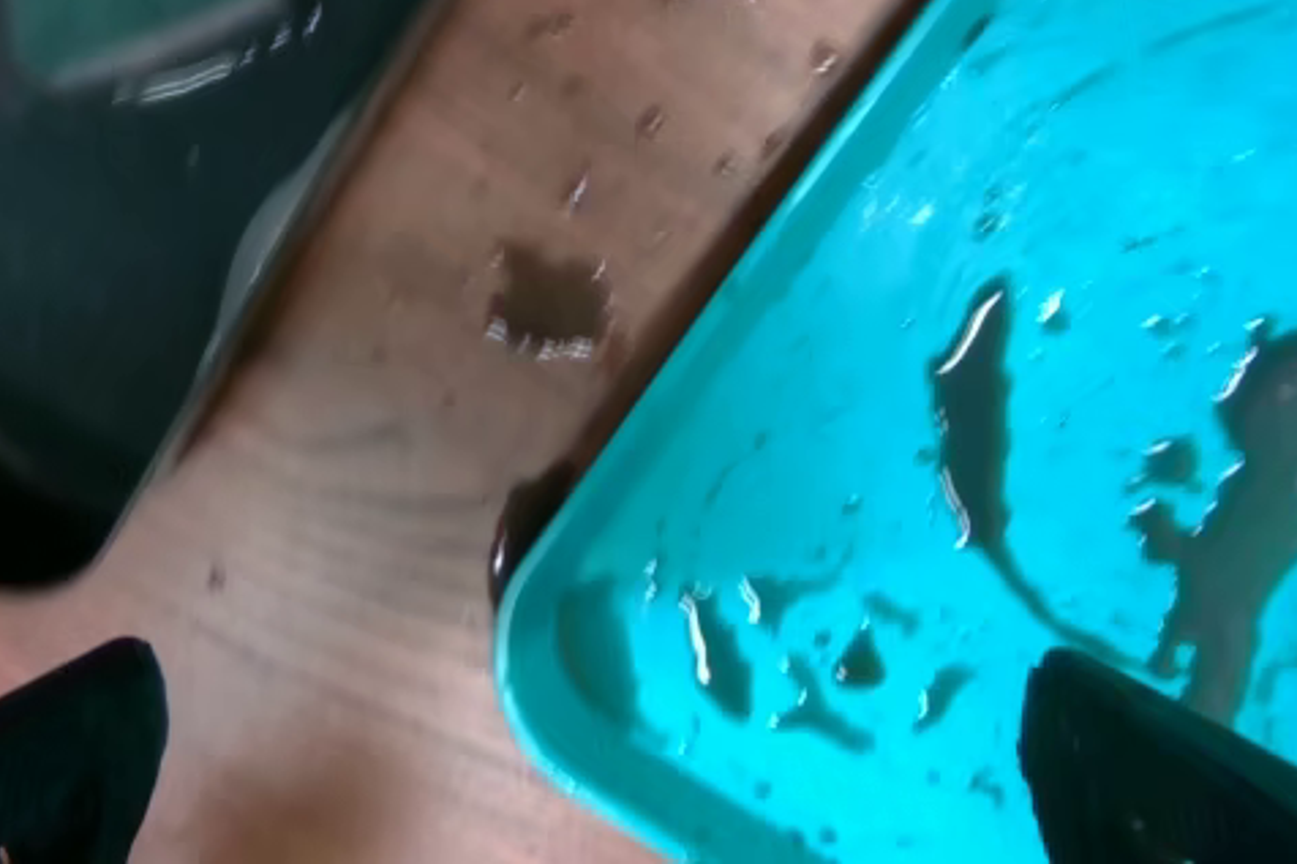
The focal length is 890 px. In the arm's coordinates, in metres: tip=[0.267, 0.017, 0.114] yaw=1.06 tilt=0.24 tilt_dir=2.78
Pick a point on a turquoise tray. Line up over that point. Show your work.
Turquoise tray: at (1140, 167)
Spot straight below the gripper: (609, 406)
Gap right in the image ≈ 0.116 m
Gap up in the image ≈ 0.057 m
Image right, in the arm's axes = (cos(yaw), sin(yaw)) = (cos(1.06), sin(1.06)) = (0.489, 0.872)
Image up, in the arm's axes = (-sin(yaw), cos(yaw)) = (-0.872, 0.489)
Move = gap right * image right + gap up * image up = 0.116 * (0.489, 0.872) + 0.057 * (-0.872, 0.489) = (0.007, 0.129) m
Goal = tip + move = (0.267, 0.017) + (0.007, 0.129) = (0.274, 0.146) m
Length of the move = sqrt(0.007^2 + 0.129^2) = 0.129 m
Lined up before moving (within 0.02 m)? 0.129 >= 0.02, so no
